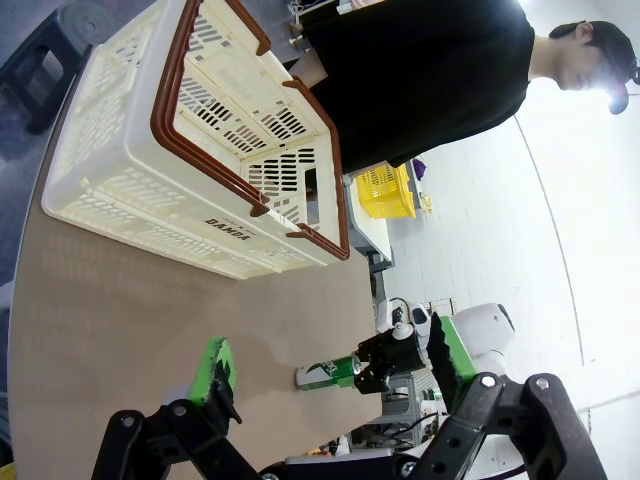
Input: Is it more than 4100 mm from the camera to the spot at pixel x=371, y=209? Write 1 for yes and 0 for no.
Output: 0
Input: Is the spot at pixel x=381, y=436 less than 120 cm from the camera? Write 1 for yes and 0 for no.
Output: 0
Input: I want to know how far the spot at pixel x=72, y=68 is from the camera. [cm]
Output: I'd say 87.6 cm.
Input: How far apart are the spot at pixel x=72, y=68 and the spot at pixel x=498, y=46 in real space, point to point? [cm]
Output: Approximately 124.1 cm.
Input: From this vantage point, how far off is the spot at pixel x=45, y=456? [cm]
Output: 23.9 cm or so.
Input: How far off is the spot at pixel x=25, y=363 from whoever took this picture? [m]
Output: 0.256 m or so.
